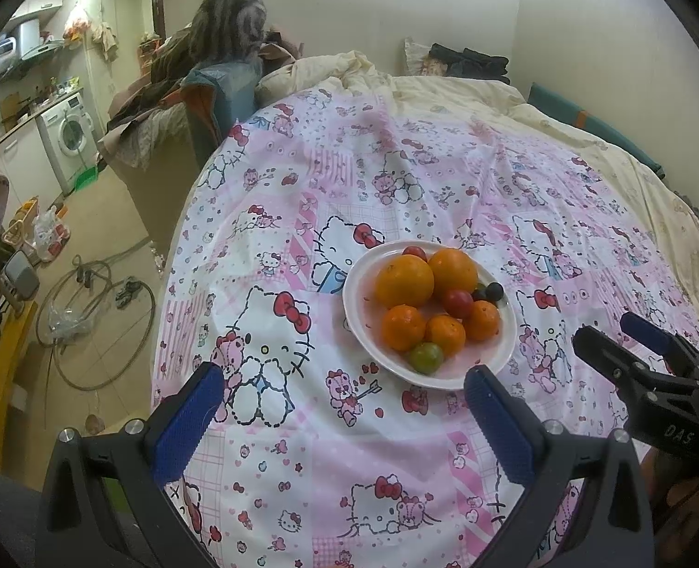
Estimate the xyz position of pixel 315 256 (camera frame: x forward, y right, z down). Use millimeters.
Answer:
(323, -39, -31)

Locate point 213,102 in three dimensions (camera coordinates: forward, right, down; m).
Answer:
(0.354, -0.218, -0.294)

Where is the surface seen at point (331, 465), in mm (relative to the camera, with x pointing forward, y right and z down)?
(190, -13, 142)

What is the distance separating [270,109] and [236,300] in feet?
1.36

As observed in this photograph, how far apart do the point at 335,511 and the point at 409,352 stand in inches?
6.22

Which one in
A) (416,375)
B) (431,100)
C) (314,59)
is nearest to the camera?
(416,375)

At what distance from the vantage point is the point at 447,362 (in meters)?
0.27

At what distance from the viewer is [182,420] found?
0.07 m

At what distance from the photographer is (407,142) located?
57.7 centimetres

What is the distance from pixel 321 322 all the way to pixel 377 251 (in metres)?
0.12

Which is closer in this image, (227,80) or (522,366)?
(522,366)

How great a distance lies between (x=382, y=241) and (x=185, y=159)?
569mm

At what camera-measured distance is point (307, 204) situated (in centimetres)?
37.8

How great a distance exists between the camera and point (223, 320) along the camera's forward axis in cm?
25.8

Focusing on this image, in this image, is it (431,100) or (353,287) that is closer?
(353,287)

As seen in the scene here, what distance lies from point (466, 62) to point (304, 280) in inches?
61.75

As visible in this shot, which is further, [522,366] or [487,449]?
[522,366]

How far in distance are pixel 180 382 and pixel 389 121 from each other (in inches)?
23.74

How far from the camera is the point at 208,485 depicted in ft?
0.53

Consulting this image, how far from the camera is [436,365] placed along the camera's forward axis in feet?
0.81

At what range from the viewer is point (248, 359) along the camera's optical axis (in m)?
0.24

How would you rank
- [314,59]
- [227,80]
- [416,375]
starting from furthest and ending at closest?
[314,59], [227,80], [416,375]

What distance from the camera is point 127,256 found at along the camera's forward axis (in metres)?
0.97
